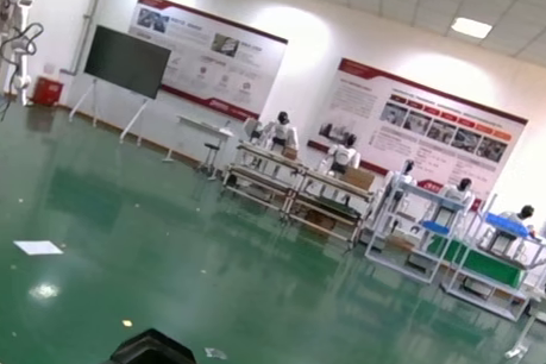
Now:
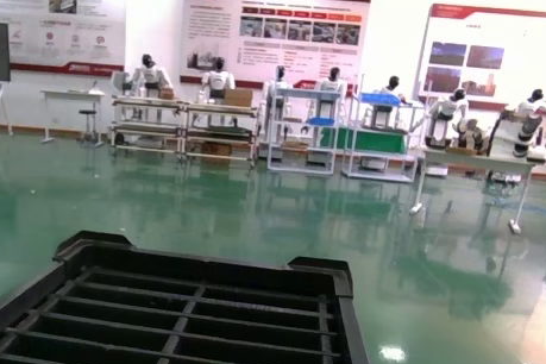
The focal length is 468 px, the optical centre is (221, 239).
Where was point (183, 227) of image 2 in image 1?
[261, 289]
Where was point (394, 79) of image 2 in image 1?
[528, 208]
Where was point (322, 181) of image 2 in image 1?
[417, 287]
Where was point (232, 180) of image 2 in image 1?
[325, 255]
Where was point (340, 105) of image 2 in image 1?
[461, 217]
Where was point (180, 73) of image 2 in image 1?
[309, 137]
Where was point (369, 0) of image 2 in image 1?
[525, 122]
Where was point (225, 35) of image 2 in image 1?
[365, 115]
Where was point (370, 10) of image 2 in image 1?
[523, 132]
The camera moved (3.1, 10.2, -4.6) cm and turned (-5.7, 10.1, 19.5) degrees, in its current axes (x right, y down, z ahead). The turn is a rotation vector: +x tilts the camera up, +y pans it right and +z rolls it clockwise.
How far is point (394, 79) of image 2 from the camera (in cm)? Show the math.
Match in image 1: (528, 208)
Lens distortion: small
Without the rotation = (528, 208) rotated by (5.7, -10.1, -19.5) degrees = (395, 85)
Disparity in y = 85 - 79 = 6 px, too small to triangulate
Estimated depth ~ 586.9 cm
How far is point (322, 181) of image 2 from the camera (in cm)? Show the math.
Match in image 1: (417, 287)
Lens distortion: small
Without the rotation = (417, 287) rotated by (5.7, -10.1, -19.5) degrees = (324, 189)
Disparity in y = 189 - 181 = 8 px, too small to triangulate
Estimated depth ~ 553.7 cm
